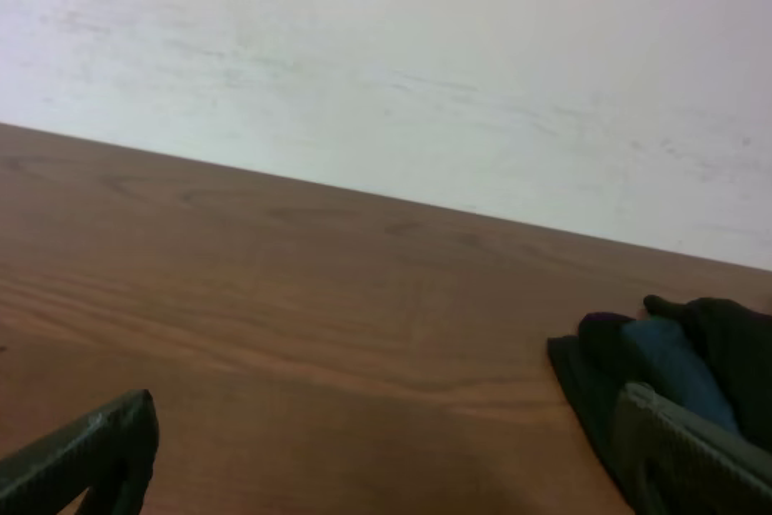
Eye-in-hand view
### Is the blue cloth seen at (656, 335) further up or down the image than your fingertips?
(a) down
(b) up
(b) up

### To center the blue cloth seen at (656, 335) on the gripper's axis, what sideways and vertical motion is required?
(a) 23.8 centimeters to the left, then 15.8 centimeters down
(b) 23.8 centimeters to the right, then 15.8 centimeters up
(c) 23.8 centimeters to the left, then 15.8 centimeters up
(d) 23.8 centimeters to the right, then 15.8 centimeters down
(d) 23.8 centimeters to the right, then 15.8 centimeters down

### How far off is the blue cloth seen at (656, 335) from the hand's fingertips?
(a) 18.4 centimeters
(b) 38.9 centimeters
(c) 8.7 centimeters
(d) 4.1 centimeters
(b) 38.9 centimeters

